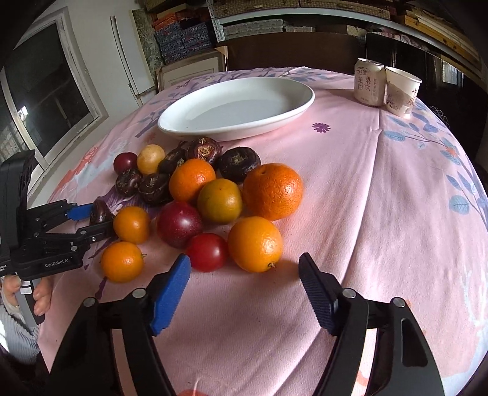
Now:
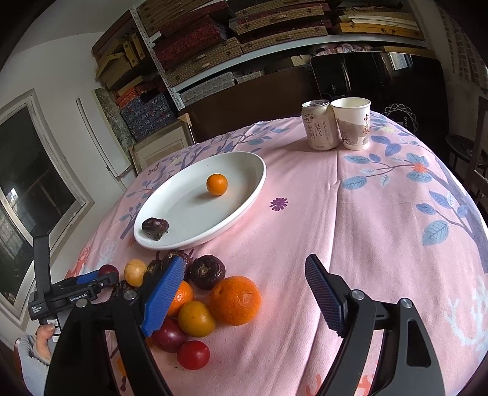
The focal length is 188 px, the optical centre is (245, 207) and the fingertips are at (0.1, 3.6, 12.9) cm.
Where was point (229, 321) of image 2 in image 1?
[266, 207]
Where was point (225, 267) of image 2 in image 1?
[261, 162]
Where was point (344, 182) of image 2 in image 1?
[385, 132]
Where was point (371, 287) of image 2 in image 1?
[406, 221]
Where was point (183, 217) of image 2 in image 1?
[214, 115]
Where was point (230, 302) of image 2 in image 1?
[274, 182]
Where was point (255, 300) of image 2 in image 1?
[297, 193]
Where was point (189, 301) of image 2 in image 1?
[214, 179]
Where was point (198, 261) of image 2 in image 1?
[231, 151]
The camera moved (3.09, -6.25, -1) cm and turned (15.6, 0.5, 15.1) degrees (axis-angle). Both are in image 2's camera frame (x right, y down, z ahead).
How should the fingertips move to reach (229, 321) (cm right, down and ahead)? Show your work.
Same point in image 1: (266, 207)
Lens distortion: too large to triangulate
Estimated depth ≈ 13.5 cm
Right of the camera ≈ -1.3 cm
Down from the camera ≈ 9.4 cm
From the fingertips = (right, down, depth) − fingertips = (-1.3, 9.4, 13.5) − (0.1, 3.6, 12.9) = (-1.4, 5.8, 0.6) cm
Between the fingers? no
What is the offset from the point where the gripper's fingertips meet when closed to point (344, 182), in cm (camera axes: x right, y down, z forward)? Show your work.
Same point in image 1: (385, 132)
Lens distortion: too large to triangulate
Estimated depth ≈ 23.3 cm
Right of the camera ≈ 13.7 cm
Down from the camera ≈ -3.4 cm
From the fingertips = (right, down, depth) − fingertips = (13.7, -3.4, 23.3) − (0.1, 3.6, 12.9) = (13.6, -7.0, 10.4) cm
Between the fingers? no
